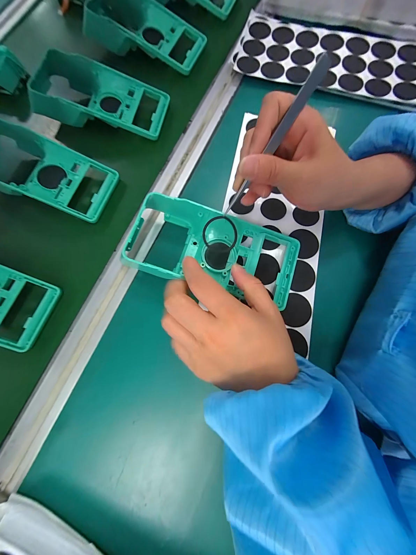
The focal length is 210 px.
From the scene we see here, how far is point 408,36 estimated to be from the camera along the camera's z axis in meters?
0.326

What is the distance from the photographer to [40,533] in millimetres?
182

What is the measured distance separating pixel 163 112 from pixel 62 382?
0.384 m

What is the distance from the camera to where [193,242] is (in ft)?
0.830

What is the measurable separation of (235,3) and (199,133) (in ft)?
1.006

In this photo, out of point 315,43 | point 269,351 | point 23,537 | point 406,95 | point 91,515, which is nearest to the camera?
point 269,351

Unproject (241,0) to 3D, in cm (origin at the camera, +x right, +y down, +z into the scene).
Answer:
(6.2, -51.0, 39.0)

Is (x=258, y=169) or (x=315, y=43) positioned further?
(x=315, y=43)

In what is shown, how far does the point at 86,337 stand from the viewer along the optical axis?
24.1 centimetres

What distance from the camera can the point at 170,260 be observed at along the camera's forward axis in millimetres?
256

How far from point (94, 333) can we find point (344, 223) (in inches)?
12.67

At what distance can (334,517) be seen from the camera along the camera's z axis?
0.324 ft

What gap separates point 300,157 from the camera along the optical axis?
0.173 metres

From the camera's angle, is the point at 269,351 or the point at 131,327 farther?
the point at 131,327

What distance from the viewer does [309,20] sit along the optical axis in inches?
13.49

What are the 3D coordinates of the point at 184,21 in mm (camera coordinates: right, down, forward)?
(-37, -413, 342)

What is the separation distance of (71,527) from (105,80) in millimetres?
537

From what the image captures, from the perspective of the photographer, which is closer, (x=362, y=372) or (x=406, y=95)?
(x=362, y=372)

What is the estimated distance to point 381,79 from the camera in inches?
11.96

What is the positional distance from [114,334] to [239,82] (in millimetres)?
409

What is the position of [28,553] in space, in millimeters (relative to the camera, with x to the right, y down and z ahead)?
(-144, 220, 169)

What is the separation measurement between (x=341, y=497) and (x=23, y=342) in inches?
12.10

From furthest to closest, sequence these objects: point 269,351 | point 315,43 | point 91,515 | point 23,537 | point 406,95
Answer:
point 315,43 > point 406,95 > point 91,515 > point 23,537 > point 269,351
